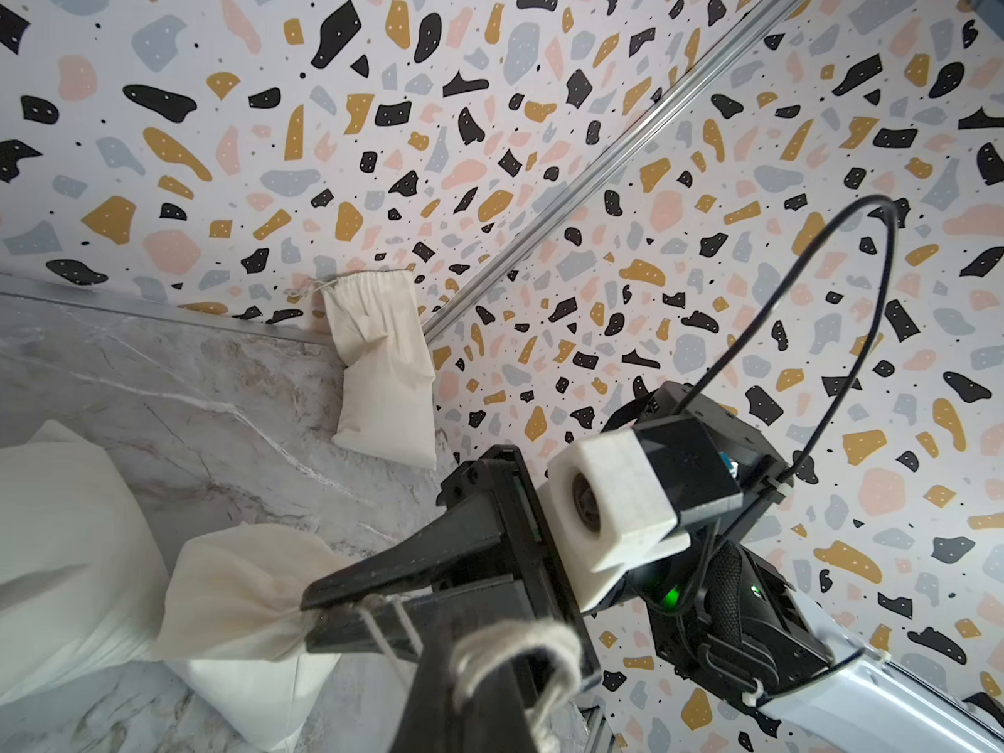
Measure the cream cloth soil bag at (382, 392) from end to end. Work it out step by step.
True span ≈ 27.6 cm
Edge pixels: (374, 272), (387, 459)
Span in pixels = sqrt((387 - 374)^2 + (459 - 272)^2) = 187 px
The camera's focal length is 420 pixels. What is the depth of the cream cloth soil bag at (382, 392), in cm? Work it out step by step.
Depth = focal length * true span / span in pixels = 420 * 27.6 / 187 = 62.0 cm
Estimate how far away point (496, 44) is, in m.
0.471
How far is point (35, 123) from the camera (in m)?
0.329
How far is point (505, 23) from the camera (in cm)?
45.7
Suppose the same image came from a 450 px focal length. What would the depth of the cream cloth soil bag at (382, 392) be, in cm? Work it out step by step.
Depth = focal length * true span / span in pixels = 450 * 27.6 / 187 = 66.4 cm
